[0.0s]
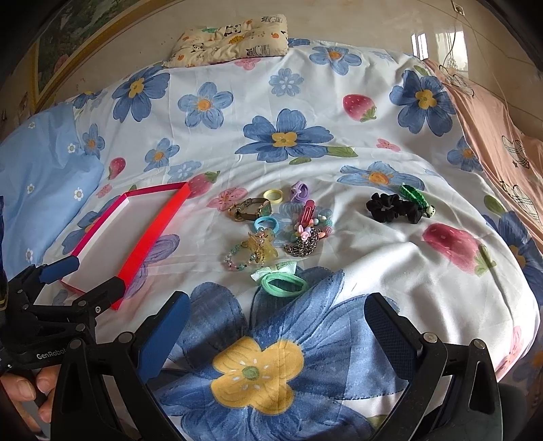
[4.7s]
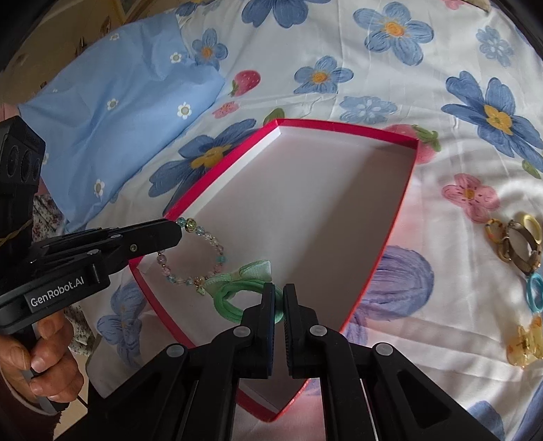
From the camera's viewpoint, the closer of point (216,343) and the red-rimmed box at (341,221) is point (216,343).
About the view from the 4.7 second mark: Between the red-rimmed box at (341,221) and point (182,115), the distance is 0.556m.
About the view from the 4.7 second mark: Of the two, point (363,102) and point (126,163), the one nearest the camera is point (363,102).
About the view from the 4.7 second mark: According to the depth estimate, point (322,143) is 0.274m from the camera.
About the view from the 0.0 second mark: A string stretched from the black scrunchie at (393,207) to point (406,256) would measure 0.093m.
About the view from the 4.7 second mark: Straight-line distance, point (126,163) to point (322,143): 0.483m.
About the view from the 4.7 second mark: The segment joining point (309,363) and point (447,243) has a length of 0.167m.
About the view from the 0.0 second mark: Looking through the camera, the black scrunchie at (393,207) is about 0.268m away.
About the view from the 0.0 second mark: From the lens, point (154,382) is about 0.131m away.
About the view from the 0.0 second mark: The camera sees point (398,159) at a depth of 0.460m.
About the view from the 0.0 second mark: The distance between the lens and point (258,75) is 0.541m.
